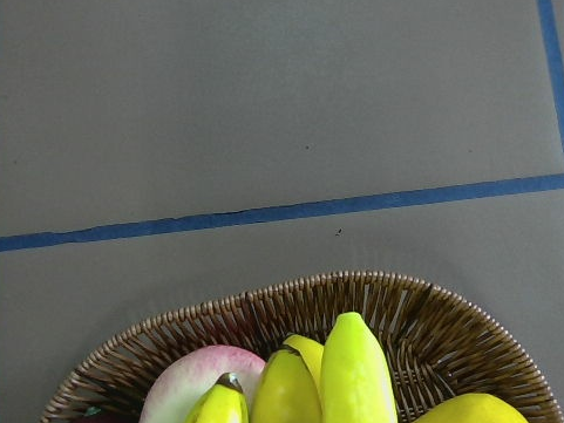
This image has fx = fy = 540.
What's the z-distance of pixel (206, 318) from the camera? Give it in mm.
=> 321
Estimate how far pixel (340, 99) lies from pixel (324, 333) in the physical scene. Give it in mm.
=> 160
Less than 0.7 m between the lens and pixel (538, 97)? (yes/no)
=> Yes.
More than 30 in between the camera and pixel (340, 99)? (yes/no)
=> No.
